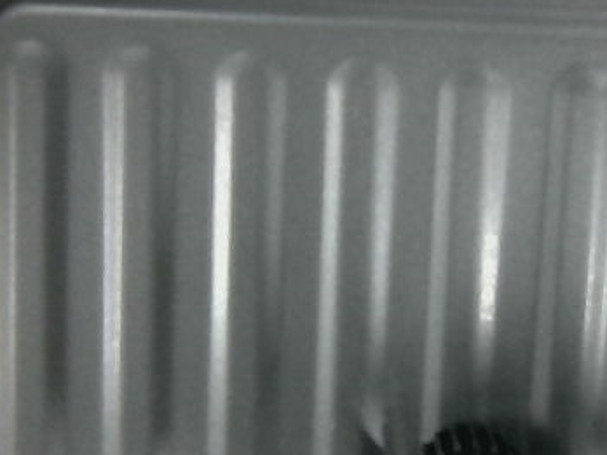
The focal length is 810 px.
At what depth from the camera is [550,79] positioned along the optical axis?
5.40 inches

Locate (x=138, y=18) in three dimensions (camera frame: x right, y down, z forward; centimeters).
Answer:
(-2.9, -3.7, 14.7)

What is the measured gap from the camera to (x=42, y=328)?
15.7cm

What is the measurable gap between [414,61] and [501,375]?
2.33 inches

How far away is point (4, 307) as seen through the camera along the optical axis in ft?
0.518

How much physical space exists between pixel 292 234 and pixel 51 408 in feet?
0.185

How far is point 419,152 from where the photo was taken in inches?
5.59

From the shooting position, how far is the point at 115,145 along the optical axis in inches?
5.94

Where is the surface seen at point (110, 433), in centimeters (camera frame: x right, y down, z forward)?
(-3.6, 3.9, 15.7)

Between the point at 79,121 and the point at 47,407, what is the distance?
54 mm

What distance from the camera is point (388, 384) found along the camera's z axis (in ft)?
0.487

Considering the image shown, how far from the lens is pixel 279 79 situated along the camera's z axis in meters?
0.145

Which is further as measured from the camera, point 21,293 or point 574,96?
point 21,293

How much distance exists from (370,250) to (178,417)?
48mm

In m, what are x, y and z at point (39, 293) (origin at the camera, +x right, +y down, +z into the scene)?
(-0.048, 0.012, 0.157)

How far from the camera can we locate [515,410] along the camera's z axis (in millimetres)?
145

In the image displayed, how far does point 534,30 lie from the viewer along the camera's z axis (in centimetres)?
13.7

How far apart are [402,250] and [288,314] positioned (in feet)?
0.079
